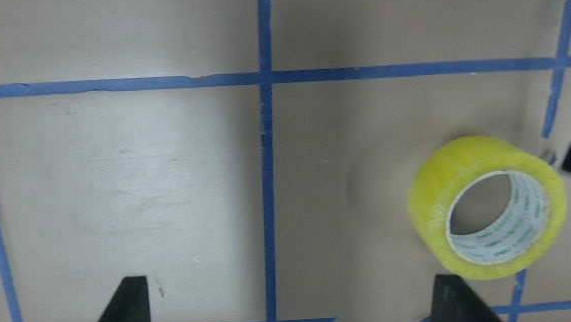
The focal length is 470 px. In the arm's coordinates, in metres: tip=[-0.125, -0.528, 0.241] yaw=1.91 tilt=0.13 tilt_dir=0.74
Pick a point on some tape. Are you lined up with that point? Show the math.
Tape: pixel (500, 250)
Spot straight below the gripper: (261, 124)
Error right in the image ≈ 0.201 m
Error up in the image ≈ -0.108 m
Image right, in the arm's axes = (cos(yaw), sin(yaw)) = (cos(1.91), sin(1.91)) = (-0.333, 0.943)
Image up, in the arm's axes = (-sin(yaw), cos(yaw)) = (-0.943, -0.333)
Move = error right × image right + error up × image up = 0.201 × (-0.333, 0.943) + (-0.108) × (-0.943, -0.333) = (0.035, 0.226) m
New position = tip + move = (-0.125, -0.528) + (0.035, 0.226) = (-0.090, -0.302) m
Length of the move = √(0.035² + 0.226²) = 0.229 m
Lined up (within 0.02 m)? 0.229 ≥ 0.02, so no
